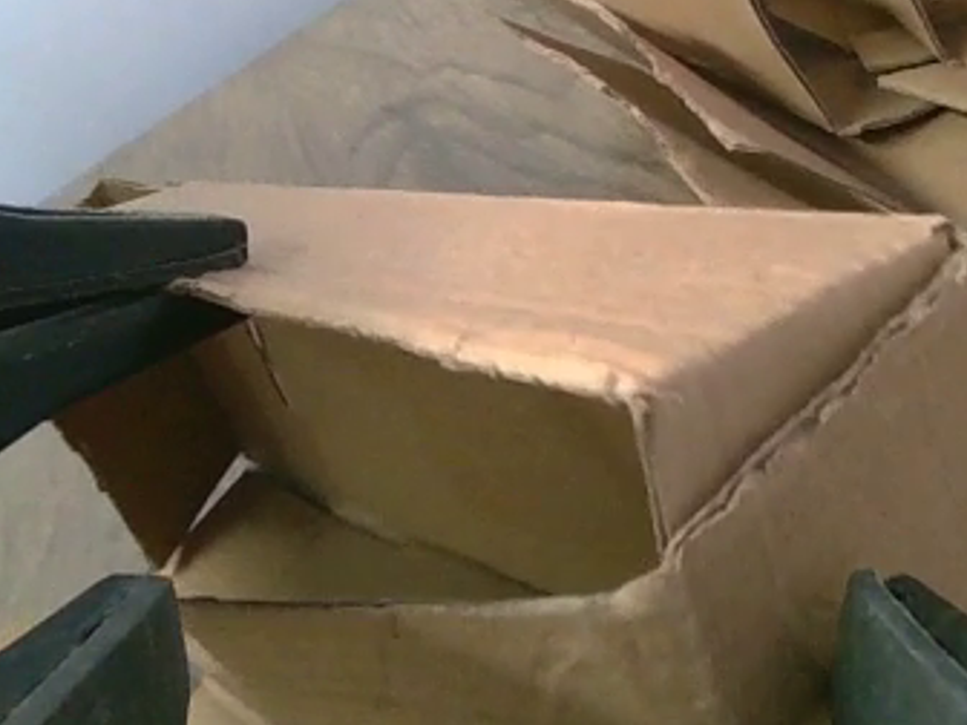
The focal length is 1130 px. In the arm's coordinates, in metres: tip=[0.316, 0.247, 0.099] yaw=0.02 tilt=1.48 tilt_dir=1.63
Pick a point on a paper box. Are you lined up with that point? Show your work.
Paper box: at (594, 381)
Where the gripper would land if lowered vertically: (539, 682)
Gap right in the image ≈ 0.016 m
Gap up in the image ≈ 0.007 m
Image right, in the arm's axes = (cos(yaw), sin(yaw)) = (cos(0.02), sin(0.02)) = (1.000, 0.020)
Image up, in the arm's axes = (-sin(yaw), cos(yaw)) = (-0.020, 1.000)
Move = gap right * image right + gap up * image up = 0.016 * (1.000, 0.020) + 0.007 * (-0.020, 1.000) = (0.016, 0.007) m
Target = tip + move = (0.316, 0.247) + (0.016, 0.007) = (0.332, 0.254) m
Length of the move = sqrt(0.016^2 + 0.007^2) = 0.017 m
Lined up (within 0.02 m)? 0.017 < 0.02, so yes
